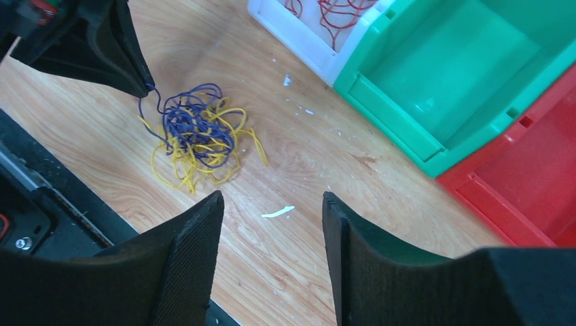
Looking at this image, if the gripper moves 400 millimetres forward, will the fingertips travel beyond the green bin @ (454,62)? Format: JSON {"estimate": true}
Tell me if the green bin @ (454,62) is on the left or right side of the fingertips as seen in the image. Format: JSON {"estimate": "right"}
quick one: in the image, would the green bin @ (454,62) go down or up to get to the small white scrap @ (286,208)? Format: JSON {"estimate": "down"}
